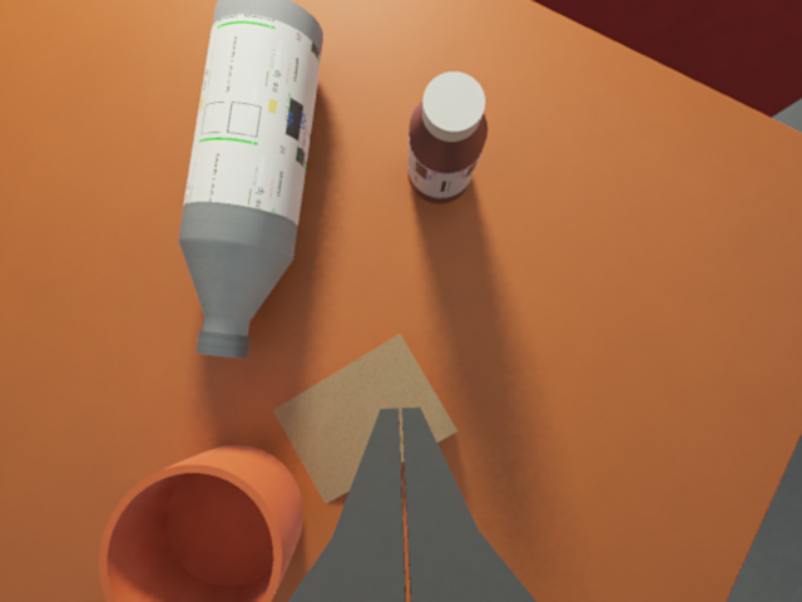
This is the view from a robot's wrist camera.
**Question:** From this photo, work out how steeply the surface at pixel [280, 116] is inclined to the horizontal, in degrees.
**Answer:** 40°.

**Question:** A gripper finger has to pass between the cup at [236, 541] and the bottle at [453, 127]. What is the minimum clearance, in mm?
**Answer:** 193mm.

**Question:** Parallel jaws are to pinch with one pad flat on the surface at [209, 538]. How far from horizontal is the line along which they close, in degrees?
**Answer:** 90°.

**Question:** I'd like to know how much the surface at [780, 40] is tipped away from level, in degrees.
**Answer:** 90°.

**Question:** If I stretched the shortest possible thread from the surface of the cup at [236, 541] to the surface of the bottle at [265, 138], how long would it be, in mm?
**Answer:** 55mm.

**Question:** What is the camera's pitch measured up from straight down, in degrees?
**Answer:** 5°.

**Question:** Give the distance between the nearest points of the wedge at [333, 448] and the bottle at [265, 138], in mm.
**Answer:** 42mm.

